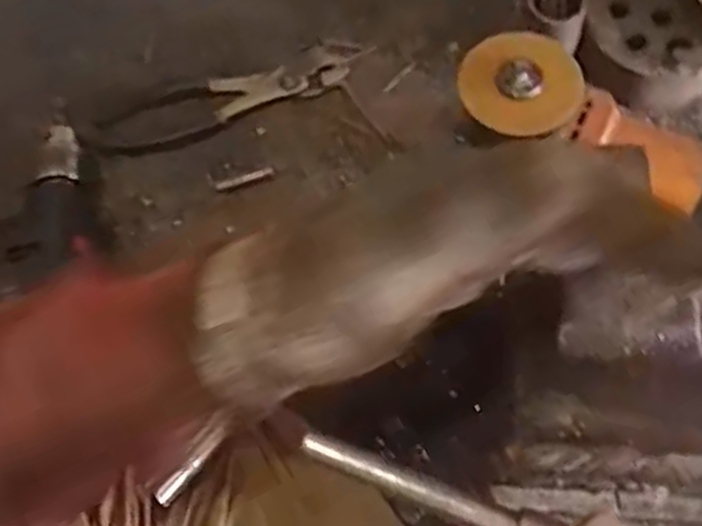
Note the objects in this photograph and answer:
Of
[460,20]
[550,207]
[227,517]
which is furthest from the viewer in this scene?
[460,20]

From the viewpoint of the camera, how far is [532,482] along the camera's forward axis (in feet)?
0.972

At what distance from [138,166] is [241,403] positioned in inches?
14.33

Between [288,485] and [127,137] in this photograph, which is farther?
[127,137]

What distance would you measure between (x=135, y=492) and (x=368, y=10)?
16.62 inches

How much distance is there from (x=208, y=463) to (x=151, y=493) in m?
0.038

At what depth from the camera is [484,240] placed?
0.221 meters

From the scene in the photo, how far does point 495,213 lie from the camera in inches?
8.69

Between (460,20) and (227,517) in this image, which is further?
(460,20)

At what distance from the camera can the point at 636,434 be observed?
311mm

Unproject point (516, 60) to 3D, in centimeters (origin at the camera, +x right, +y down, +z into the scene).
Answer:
(10.9, -13.3, 51.4)

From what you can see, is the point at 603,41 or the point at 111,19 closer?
the point at 603,41

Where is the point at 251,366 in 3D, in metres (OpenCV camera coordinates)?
(-0.034, 0.035, 0.270)

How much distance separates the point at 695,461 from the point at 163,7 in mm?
548

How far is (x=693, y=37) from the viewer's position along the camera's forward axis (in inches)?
21.36

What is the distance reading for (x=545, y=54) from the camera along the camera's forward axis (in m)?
0.512

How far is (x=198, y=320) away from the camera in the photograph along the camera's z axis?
26.7cm

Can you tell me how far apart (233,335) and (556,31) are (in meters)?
0.374

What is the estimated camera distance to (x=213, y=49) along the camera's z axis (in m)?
0.663

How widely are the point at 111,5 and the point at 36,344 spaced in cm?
45.1

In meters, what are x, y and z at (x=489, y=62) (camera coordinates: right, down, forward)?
(0.092, -0.133, 0.519)

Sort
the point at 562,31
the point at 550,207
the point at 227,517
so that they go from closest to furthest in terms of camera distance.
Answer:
the point at 550,207 < the point at 227,517 < the point at 562,31

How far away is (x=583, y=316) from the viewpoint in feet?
1.130
